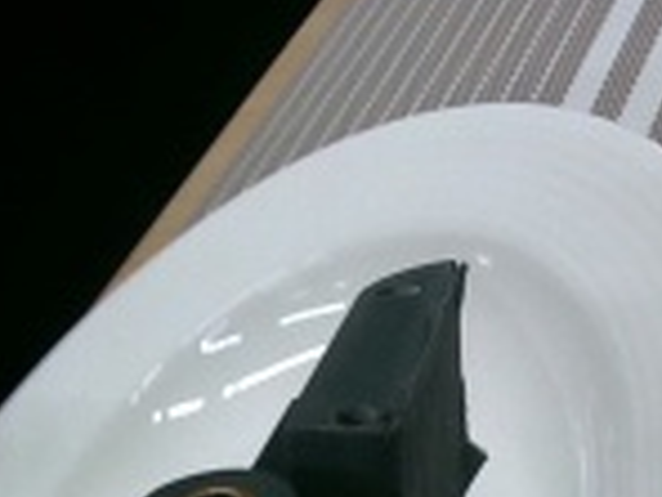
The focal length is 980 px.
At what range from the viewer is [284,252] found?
9.43 inches

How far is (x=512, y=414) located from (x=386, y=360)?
0.121 meters

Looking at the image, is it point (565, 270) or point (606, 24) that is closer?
point (565, 270)

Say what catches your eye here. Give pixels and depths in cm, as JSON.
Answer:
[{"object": "plate", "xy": [610, 302], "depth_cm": 15.8}]

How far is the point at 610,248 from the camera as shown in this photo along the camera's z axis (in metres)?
0.164

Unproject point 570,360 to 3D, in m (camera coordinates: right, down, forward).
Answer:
(0.044, 0.021, 0.175)

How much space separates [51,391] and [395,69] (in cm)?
15.5

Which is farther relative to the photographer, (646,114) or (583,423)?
(646,114)

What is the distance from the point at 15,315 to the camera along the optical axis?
38.94 inches

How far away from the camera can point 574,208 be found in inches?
6.96

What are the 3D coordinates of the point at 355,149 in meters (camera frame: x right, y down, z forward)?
(0.007, -0.023, 0.238)

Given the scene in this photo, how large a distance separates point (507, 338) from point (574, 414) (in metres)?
0.028

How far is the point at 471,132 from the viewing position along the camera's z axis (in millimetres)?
211

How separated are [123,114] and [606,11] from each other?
792 mm

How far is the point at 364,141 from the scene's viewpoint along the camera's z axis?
23.7 cm

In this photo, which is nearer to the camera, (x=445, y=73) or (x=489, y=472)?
(x=489, y=472)

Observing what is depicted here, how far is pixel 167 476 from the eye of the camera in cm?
24.1

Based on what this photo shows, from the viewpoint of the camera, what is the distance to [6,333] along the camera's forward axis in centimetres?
98.8
